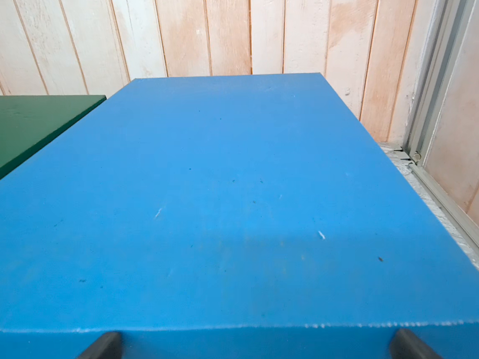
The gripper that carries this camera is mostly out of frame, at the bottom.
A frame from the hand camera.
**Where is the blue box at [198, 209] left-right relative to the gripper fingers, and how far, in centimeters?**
Taken left-right from the claw, the blue box at [198, 209] is located 3.2 cm to the left.

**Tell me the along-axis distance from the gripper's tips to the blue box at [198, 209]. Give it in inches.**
For the fingertips to be even with the blue box at [198, 209], the arm must advance 2.4 in.

